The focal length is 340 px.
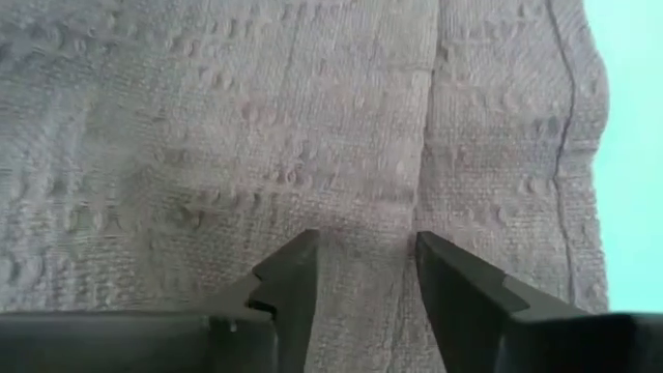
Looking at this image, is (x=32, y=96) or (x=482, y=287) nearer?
(x=482, y=287)

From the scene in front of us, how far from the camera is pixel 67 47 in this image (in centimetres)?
13.4

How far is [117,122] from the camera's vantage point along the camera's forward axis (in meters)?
0.130

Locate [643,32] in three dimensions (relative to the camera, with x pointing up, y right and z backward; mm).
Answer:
(65, 130, -140)

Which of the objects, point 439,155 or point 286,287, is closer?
point 286,287

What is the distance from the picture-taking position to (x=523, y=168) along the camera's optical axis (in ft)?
0.428

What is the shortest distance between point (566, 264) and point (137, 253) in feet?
0.512

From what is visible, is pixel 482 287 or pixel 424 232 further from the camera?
pixel 424 232

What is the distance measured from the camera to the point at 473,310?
0.231ft

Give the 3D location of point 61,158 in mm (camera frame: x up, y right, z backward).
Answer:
(11, -103, -125)

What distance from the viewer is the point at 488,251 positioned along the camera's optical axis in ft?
0.400

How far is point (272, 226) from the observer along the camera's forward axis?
12.2cm

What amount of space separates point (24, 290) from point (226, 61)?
109mm

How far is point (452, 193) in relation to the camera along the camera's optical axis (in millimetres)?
128

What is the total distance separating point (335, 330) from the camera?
0.116 m

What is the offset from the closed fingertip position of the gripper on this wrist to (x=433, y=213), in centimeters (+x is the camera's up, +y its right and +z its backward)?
(0.9, 2.7, -1.6)

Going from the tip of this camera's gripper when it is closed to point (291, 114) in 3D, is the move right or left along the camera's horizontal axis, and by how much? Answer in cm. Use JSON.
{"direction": "left", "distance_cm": 2.7}

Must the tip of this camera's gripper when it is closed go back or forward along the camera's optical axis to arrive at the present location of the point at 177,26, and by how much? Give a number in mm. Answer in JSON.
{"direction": "forward", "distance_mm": 29}

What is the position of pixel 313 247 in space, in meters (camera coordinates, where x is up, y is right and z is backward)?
(-0.016, -0.006, -0.093)

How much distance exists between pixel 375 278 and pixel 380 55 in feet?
0.292

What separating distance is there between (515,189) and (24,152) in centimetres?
18.8

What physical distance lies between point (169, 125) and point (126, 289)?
6.2cm

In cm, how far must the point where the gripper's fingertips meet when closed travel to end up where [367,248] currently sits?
1.2

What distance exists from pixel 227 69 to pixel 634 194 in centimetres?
16.8

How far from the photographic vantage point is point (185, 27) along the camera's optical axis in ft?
0.454
